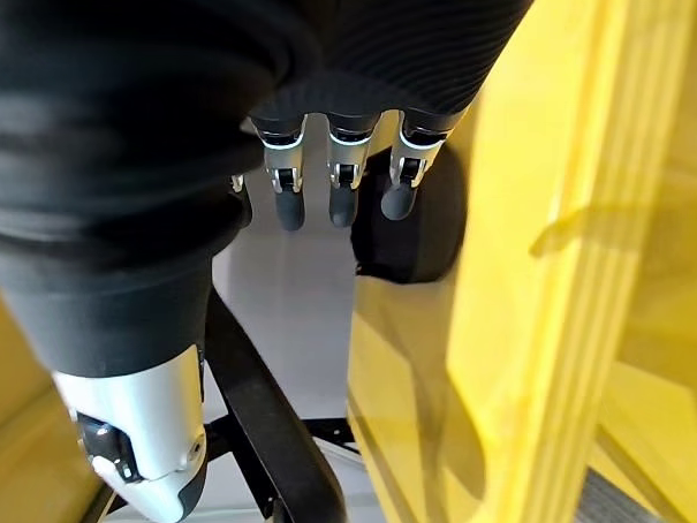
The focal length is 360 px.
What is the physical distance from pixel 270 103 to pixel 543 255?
19.1 cm

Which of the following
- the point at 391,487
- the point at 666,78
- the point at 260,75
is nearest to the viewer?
the point at 260,75

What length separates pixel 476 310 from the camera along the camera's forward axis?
0.946 feet

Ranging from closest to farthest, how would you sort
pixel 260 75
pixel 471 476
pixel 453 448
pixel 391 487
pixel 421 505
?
pixel 260 75 → pixel 471 476 → pixel 453 448 → pixel 421 505 → pixel 391 487

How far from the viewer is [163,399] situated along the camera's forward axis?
0.234 feet

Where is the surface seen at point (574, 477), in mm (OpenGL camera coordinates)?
(144, -138, -233)

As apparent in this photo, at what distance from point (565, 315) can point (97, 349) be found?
224 mm

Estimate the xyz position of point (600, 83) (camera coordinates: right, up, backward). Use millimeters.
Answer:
(127, 90, -198)

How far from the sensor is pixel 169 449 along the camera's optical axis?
0.261 ft

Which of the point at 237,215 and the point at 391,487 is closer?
the point at 237,215

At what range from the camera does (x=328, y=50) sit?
69mm

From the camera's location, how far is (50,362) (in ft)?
0.203

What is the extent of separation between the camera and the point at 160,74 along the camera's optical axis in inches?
1.77

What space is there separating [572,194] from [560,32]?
0.092 metres

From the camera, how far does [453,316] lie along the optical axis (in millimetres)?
320

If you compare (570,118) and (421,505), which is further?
(421,505)

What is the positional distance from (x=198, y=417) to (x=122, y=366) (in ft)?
0.093

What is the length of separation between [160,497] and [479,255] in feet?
0.847

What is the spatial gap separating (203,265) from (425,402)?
0.349 m

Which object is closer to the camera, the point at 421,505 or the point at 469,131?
the point at 469,131

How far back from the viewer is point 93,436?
2.79 inches

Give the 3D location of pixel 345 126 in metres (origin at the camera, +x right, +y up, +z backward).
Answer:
(-0.002, 0.050, -0.140)

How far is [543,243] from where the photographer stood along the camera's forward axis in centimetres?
22.3
